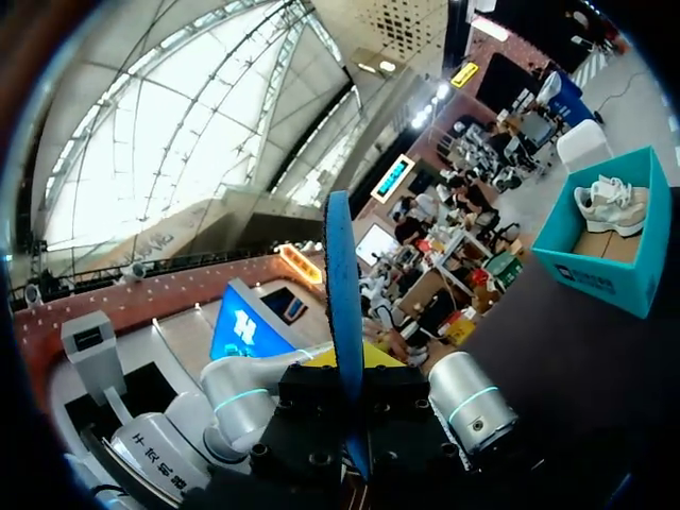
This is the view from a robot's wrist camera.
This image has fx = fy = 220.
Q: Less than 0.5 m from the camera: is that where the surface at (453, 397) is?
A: yes
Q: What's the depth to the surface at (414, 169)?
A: 6.04 m
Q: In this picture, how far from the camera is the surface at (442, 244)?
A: 2.48 m
